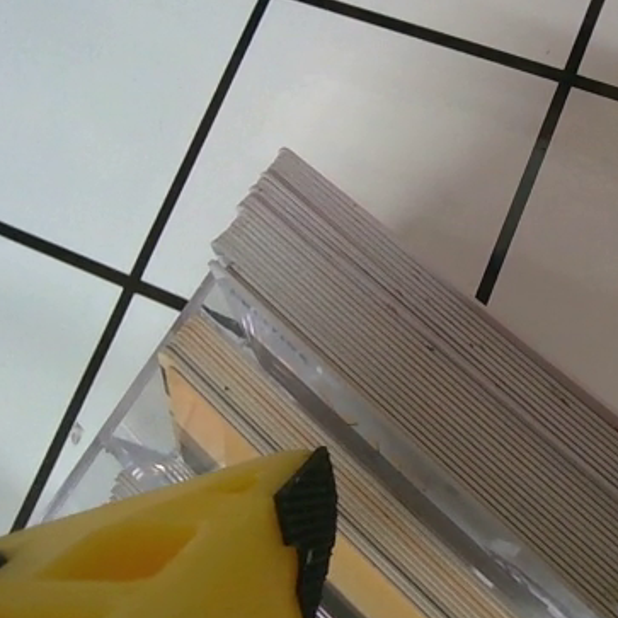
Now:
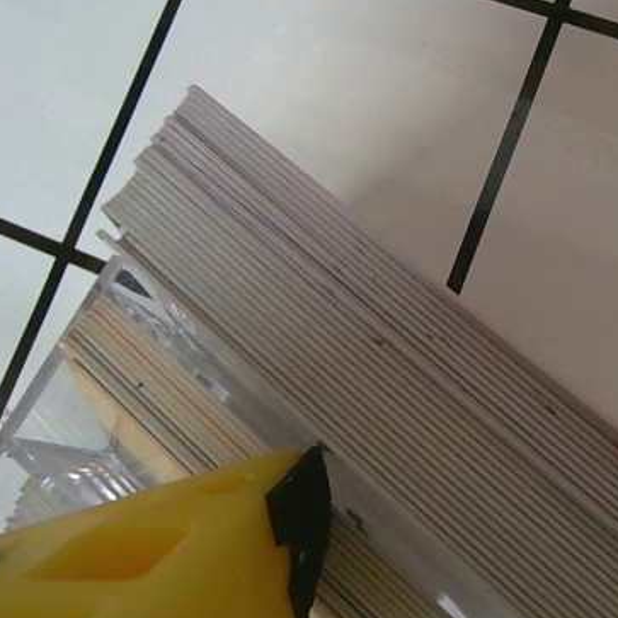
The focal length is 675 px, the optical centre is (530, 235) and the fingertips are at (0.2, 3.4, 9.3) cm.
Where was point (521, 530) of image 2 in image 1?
[541, 495]
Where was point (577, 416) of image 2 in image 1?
[585, 406]
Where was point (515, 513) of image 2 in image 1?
[536, 482]
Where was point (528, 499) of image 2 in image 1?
[547, 471]
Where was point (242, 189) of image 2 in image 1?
[323, 229]
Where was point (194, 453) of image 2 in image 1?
[269, 443]
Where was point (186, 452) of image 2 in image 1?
[262, 442]
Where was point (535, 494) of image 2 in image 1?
[553, 468]
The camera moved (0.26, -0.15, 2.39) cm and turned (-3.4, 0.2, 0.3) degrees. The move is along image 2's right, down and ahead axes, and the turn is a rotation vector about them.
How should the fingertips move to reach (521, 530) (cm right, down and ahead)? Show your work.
Same point in image 1: (541, 495)
Lens distortion: small
Corrected for the turn = (541, 495) rotated by (3.4, -0.2, -0.3) degrees = (540, 450)
Shift in y = 450 - 530 = -80 px
Pixels from centre = 450 - 235 = 215 px
Depth = (focal length * move down - pixels from centre * move ahead) / shift = (675 * (-0.15) - 215 * 2.39) / (-80) = (-101.25 - 513.85) / (-80) = -615.1 / (-80) = 7.7 cm
Right of the camera = (x - centre x) * depth / focal length = (521 - 530) * 7.7 / 675 = -0.1 cm
Down from the camera = (y - centre y) * depth / focal length = (530 - 235) * 7.7 / 675 = 3.4 cm
Offset = (right, down, depth) - fingertips = (-0.1, 3.4, 7.7) - (0.2, 3.4, 9.3) = (-0.3, 0.0, -1.6) cm
Would the fingertips close on that exact spot? yes
